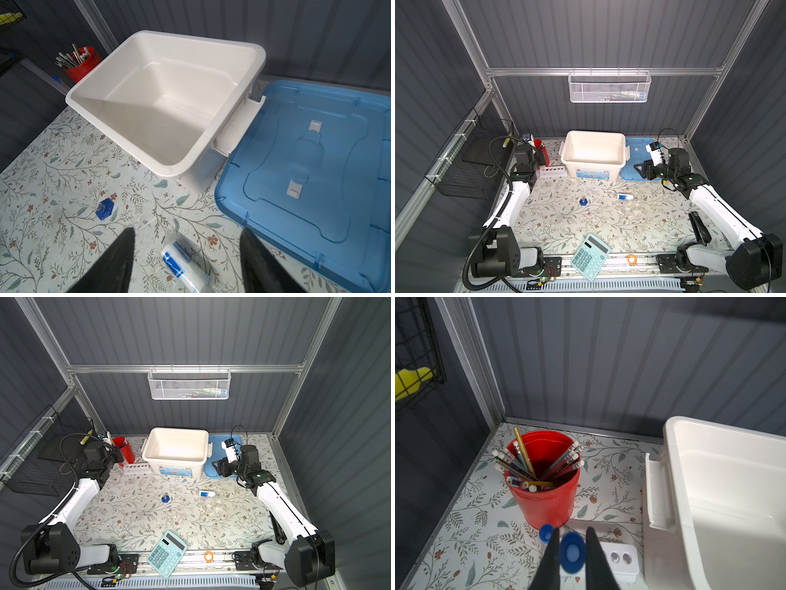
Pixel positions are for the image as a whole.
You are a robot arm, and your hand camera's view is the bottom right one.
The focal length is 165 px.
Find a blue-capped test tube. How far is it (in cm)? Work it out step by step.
Position in the image: (572, 551)
Endpoints: (559, 552), (585, 552)
Apparent size = 585 − 559 = 26 px
Actual size ≈ 1.2 cm
Depth = focal length × actual size ÷ apparent size = 165 × 1.2 ÷ 26 = 7.6 cm
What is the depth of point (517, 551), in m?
0.29
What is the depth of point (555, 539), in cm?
8.0
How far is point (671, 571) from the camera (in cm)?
19.0
